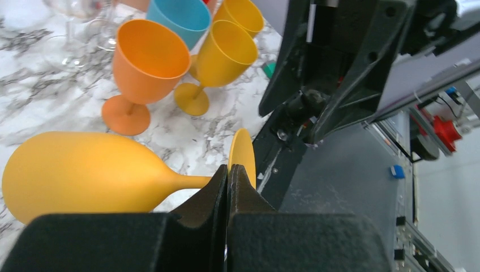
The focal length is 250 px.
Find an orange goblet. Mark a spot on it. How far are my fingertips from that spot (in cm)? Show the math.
Where the fingertips would meet: pixel (230, 170), depth: about 14.9 cm
Orange goblet: pixel (150, 65), depth: about 33.9 cm
Ahead = object depth - fingertip depth = 33.9 - 14.9 = 19.0 cm
Right of the fingertips: about -12.0 cm
Down from the fingertips: about -12.1 cm
Straight-line distance = sqrt(ahead^2 + right^2 + down^2) = sqrt(19.0^2 + (-12.0)^2 + (-12.1)^2) = 25.5 cm
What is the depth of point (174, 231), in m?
0.04
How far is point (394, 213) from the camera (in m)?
0.75
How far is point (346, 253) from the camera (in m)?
0.03
